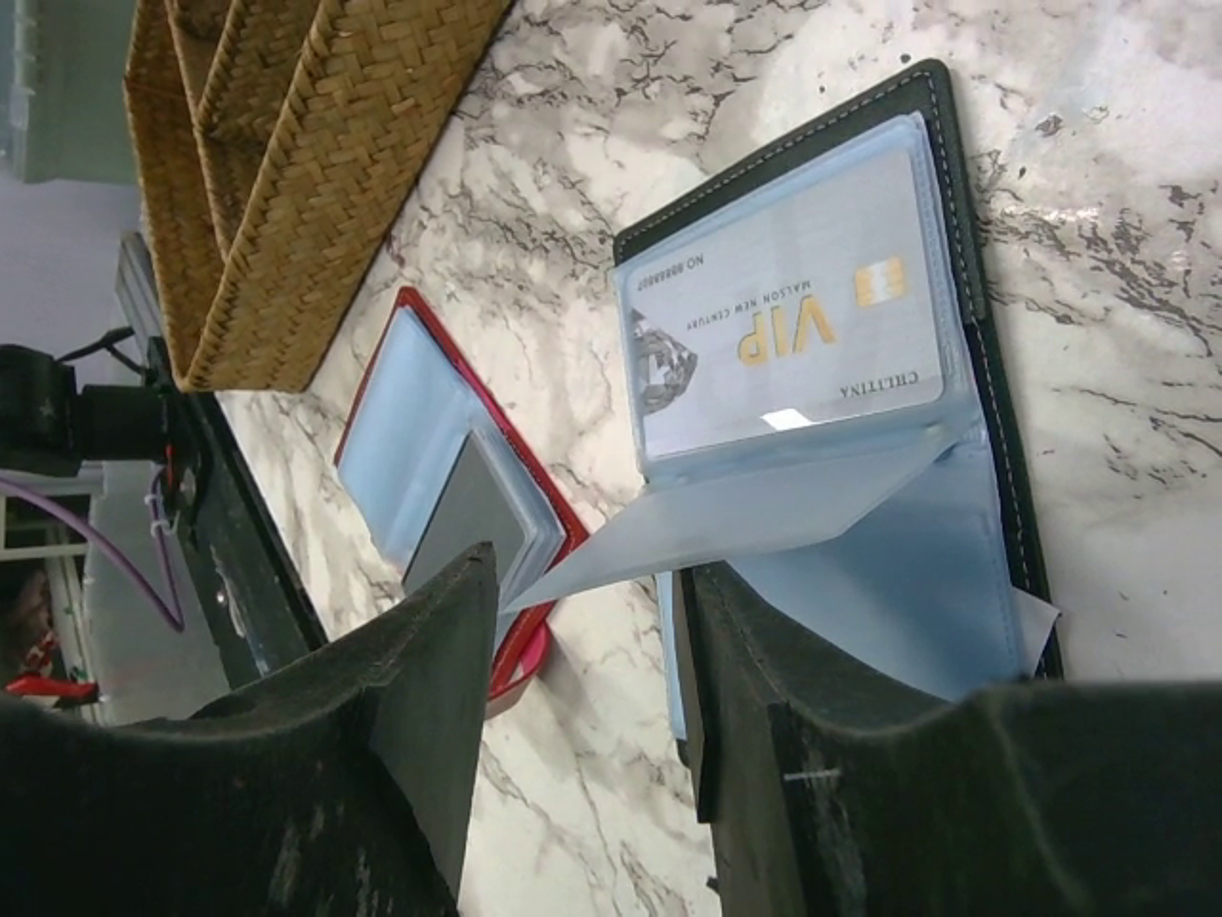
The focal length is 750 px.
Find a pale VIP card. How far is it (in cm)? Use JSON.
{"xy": [787, 319], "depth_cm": 17.6}
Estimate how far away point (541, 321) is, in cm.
26.3
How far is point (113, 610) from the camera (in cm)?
87.1
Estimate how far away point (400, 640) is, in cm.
9.6
